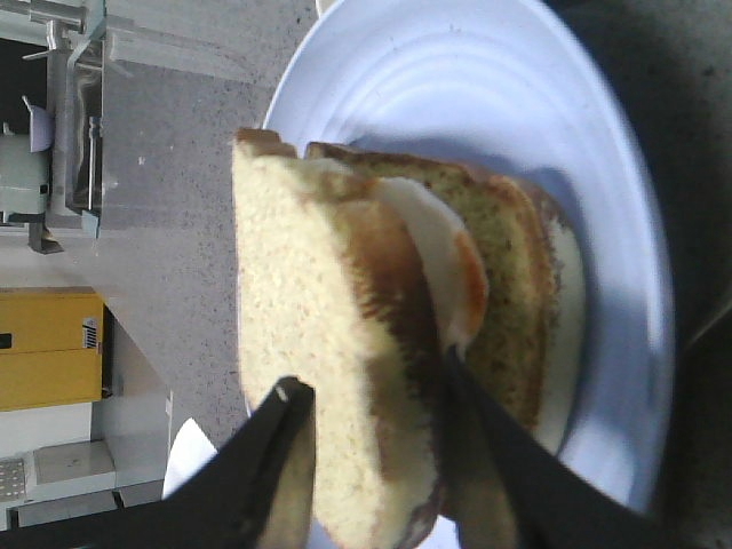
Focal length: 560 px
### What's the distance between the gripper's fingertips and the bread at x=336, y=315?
25mm.

